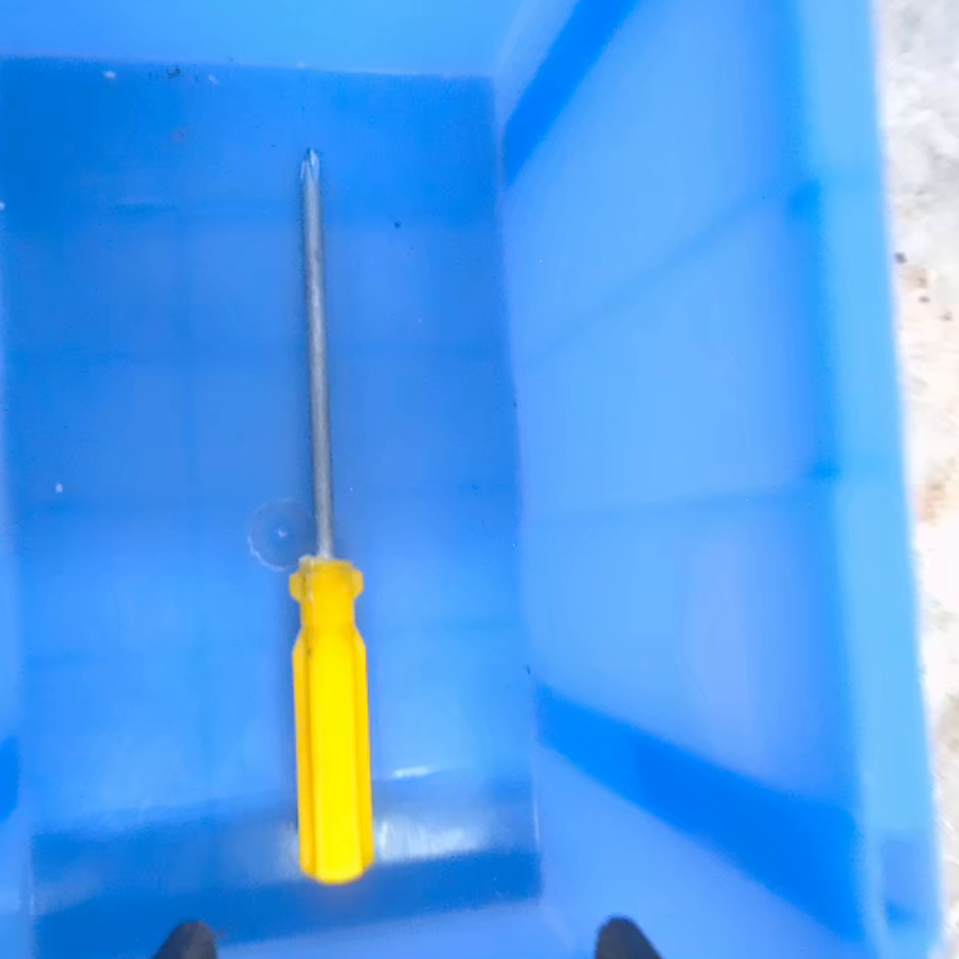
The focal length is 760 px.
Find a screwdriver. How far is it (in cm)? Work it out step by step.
Location: (328, 583)
Endpoints: (311, 150), (338, 883)
Span in the image = √((338 − 311)² + (883 − 150)²) = 733 px
Real span ≈ 16.5 cm
Depth = focal length × real span / span in the image = 760 × 16.5 / 733 = 17.1 cm
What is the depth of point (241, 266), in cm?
18.7
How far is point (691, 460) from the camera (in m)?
0.121
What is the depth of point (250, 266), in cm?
18.7
